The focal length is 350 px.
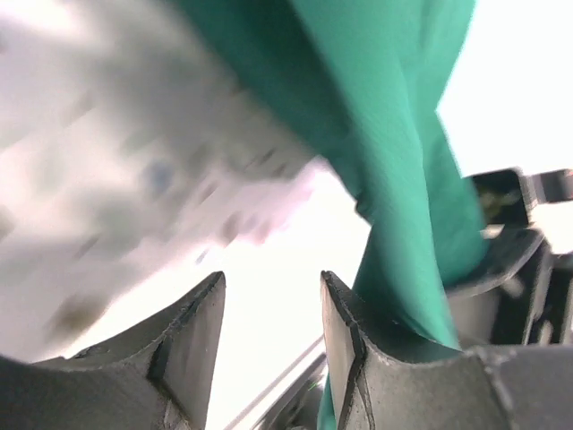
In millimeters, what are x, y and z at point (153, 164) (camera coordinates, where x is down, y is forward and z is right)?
(-20, 131, -52)

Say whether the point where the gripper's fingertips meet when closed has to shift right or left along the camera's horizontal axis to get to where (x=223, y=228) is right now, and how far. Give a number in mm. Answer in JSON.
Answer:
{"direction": "left", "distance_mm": 28}

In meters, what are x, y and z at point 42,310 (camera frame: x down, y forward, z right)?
(0.030, 0.113, -0.082)

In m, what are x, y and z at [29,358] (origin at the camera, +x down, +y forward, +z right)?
(0.047, 0.115, -0.087)

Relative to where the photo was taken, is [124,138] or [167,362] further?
[124,138]

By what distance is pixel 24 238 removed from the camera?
10.0cm

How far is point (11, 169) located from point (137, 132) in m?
0.039

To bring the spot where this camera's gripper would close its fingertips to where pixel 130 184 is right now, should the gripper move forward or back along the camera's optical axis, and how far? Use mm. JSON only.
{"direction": "back", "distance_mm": 23}

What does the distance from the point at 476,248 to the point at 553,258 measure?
0.125ft

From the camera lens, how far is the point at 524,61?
59.9cm

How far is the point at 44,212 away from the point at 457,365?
4.46 inches

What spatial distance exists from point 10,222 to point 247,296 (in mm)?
161

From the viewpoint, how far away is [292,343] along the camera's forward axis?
14.67 inches

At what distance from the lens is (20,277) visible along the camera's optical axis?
0.103 metres

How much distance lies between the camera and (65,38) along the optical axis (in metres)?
0.091

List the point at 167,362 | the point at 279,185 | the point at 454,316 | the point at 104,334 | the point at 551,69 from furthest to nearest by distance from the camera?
the point at 551,69 > the point at 279,185 > the point at 454,316 > the point at 104,334 > the point at 167,362

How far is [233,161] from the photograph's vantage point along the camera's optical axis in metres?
0.173

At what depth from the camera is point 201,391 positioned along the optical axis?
0.105 metres

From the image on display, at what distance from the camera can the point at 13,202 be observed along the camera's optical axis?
0.094 m

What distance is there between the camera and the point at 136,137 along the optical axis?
0.395 feet

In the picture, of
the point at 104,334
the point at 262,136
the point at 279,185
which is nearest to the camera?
the point at 104,334

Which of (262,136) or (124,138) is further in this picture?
(262,136)

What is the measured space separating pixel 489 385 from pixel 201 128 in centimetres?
13.7

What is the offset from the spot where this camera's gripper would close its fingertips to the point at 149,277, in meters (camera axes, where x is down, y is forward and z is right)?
(0.001, 0.002, -0.054)

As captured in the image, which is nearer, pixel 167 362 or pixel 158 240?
pixel 167 362

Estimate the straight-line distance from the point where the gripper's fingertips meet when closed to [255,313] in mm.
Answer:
125

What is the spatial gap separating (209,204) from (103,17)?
88 millimetres
